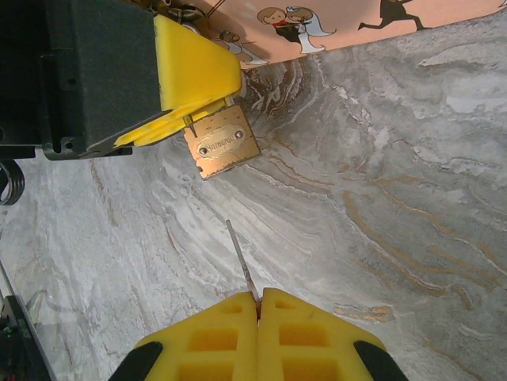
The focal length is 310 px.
**Does the padlock measure less than 70 millimetres from side to side? Write 1 for yes and 0 for no.**
1

**what depth is the padlock at**
I'd estimate 142 millimetres.

**At what distance from the camera does the pink tin appear?**
Maybe 126 millimetres.

